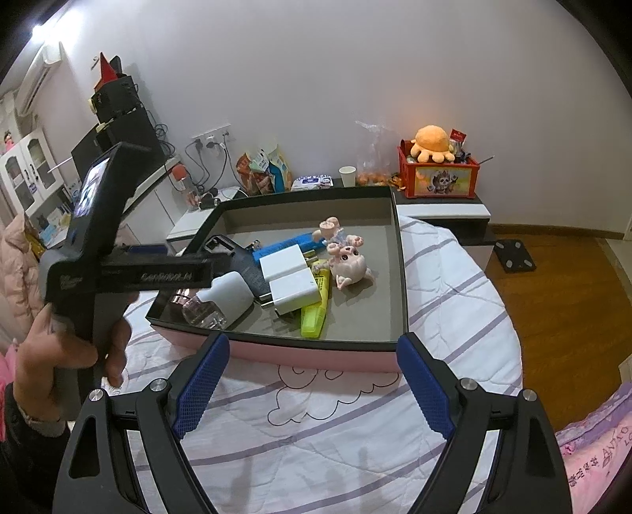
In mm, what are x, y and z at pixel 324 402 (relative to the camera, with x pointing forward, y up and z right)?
(199, -119, 12)

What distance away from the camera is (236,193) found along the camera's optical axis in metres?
1.19

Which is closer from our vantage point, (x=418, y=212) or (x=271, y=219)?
(x=271, y=219)

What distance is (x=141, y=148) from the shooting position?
0.398 ft

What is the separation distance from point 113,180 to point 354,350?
21.2 centimetres

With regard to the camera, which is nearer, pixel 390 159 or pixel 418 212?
pixel 418 212

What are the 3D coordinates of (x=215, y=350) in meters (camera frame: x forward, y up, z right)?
(0.099, -0.035, -0.043)

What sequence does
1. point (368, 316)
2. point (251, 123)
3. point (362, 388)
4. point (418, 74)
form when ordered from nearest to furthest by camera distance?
1. point (362, 388)
2. point (368, 316)
3. point (418, 74)
4. point (251, 123)

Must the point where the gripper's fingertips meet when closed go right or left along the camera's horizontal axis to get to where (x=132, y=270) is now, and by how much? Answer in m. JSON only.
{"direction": "left", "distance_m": 0.111}

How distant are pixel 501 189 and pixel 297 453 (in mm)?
1487

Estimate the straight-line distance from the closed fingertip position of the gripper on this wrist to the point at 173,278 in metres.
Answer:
0.10

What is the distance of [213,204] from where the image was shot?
3.636 ft

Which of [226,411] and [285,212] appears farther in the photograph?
[285,212]

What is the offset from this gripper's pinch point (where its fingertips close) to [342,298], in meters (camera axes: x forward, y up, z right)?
(0.143, 0.006, 0.033)

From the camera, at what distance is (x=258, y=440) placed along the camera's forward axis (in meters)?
0.18

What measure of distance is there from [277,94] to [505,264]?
57.03 inches

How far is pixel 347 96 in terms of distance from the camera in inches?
33.24

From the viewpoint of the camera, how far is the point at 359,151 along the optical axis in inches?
38.61

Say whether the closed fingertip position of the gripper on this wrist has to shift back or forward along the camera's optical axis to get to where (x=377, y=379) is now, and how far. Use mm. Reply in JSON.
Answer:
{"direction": "forward", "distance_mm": 75}

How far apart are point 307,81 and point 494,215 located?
4.102 ft

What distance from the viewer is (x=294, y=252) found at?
0.28m

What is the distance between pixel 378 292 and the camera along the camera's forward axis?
0.878 feet

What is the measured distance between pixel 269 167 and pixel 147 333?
0.90 meters

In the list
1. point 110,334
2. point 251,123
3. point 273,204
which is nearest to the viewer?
point 110,334

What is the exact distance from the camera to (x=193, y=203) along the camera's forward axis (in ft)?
3.77

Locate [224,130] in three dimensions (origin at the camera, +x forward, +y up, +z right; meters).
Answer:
(1.017, 0.701, -0.436)

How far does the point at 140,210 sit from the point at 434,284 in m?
1.16
